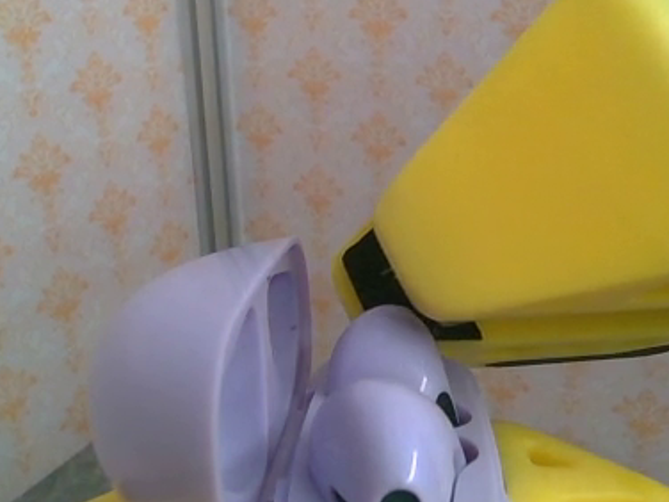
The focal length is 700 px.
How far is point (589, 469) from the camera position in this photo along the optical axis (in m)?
0.072

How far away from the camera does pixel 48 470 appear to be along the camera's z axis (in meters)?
0.687

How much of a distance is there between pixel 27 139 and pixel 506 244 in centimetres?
60.6

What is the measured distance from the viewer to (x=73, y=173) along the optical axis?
2.129 ft

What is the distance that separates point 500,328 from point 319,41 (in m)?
0.639

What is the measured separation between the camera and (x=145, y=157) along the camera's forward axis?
0.724 m

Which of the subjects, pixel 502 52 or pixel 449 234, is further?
pixel 502 52

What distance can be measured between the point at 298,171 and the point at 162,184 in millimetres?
144

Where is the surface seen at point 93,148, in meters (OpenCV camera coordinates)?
(-0.225, -0.096, 0.664)

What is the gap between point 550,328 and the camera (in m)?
0.097

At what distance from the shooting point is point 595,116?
0.210ft

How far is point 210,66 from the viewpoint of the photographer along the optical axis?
73.8 cm

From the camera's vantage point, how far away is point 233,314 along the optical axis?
0.190 feet

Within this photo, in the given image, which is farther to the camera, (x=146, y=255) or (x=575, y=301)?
(x=146, y=255)

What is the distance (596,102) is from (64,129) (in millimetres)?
633

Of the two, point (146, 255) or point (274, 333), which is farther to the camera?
point (146, 255)

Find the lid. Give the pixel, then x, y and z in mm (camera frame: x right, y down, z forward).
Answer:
(201, 399), at (-10, 11, 53)

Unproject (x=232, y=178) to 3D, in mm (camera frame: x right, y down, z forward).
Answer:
(-114, -82, 795)
